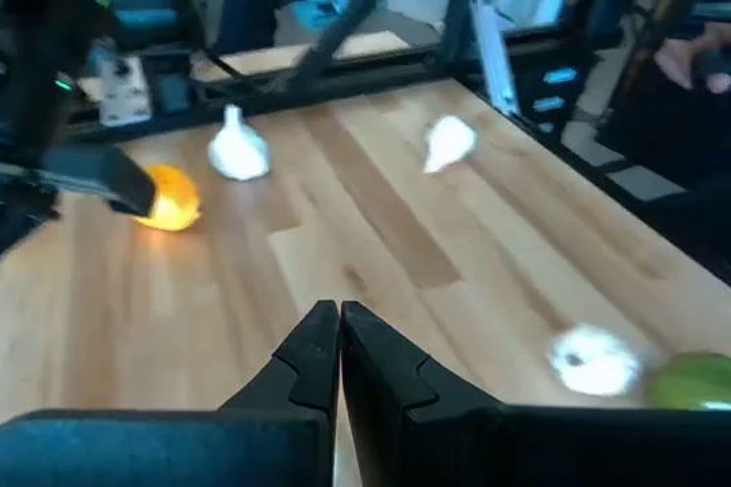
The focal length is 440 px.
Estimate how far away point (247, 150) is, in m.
0.42
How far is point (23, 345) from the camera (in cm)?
31.0
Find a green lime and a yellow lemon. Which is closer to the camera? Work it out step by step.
Green lime: at (692, 384), depth ≈ 23.8 cm
Yellow lemon: at (173, 215), depth ≈ 36.6 cm
Compare the depths: 23.8 < 36.6
Closer to the camera: green lime
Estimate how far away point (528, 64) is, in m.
0.59
